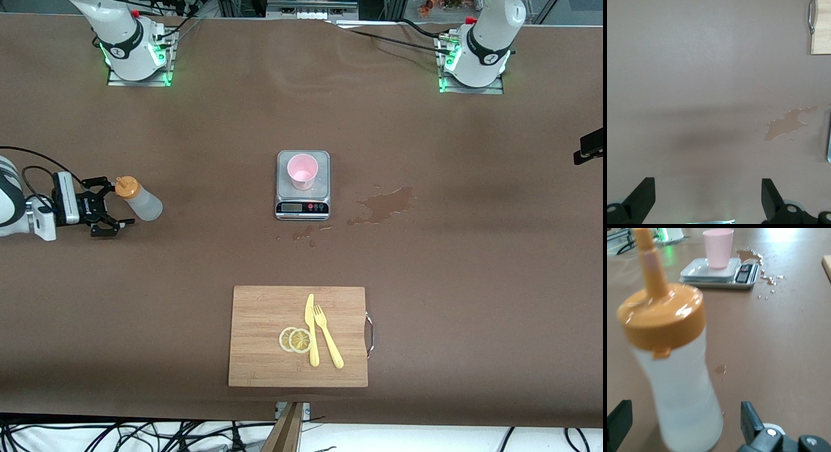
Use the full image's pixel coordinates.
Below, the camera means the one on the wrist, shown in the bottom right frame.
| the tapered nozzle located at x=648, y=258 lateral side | Left. |
